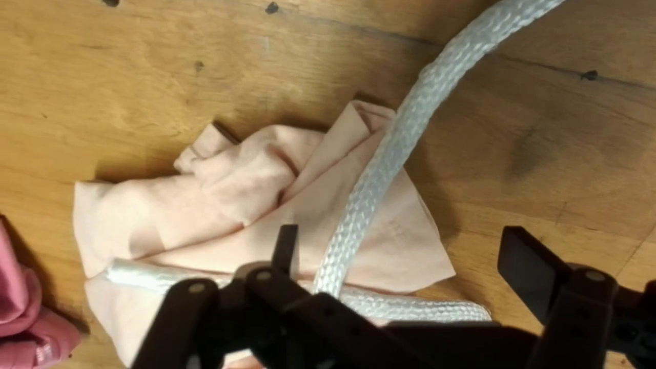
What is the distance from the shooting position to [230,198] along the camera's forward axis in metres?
0.169

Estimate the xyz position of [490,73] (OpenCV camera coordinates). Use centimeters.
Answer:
(7.4, -5.2, 17.3)

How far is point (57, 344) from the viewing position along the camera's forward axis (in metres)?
0.276

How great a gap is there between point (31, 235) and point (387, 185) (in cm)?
25.3

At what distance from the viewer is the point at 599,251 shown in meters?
0.214

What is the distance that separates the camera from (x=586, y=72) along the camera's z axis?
0.168m

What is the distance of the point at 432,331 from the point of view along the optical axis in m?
0.094

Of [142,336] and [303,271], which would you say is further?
[142,336]

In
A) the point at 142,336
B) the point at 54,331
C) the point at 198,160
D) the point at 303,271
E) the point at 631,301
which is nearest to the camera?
the point at 631,301

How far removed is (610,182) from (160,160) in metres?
0.244

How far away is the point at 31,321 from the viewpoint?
0.273m

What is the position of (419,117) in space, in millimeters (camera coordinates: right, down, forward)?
(39, -30, 163)

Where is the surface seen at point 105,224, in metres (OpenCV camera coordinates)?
(-0.117, 0.020, 0.196)

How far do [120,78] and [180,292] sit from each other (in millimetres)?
142

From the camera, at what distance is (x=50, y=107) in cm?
21.0

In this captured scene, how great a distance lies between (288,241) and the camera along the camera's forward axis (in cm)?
14.0

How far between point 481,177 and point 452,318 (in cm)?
8.2

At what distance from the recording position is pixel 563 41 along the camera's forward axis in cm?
16.3

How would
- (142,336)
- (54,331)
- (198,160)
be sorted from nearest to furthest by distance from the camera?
(198,160)
(142,336)
(54,331)

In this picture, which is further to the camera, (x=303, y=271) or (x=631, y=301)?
(x=303, y=271)

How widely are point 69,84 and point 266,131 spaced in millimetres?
118

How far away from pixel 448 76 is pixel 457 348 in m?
0.115
